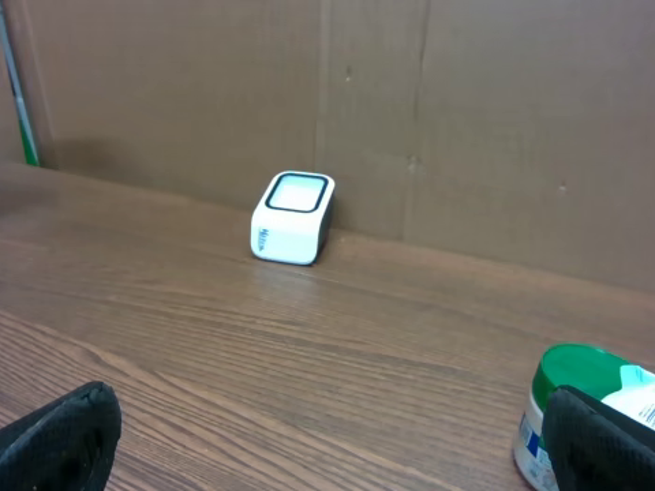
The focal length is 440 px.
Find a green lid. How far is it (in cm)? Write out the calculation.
Pixel: (579, 366)
Edges: (532, 380), (628, 362)
Apparent size = √((628 - 532)² + (380 - 362)²) = 98 px
Real size ≈ 6.3 cm
Depth = focal length × real size / apparent size = 440 × 6.3 / 98 = 28.3 cm
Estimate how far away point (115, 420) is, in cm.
9.5
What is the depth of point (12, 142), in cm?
97.8
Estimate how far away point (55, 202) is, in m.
0.746
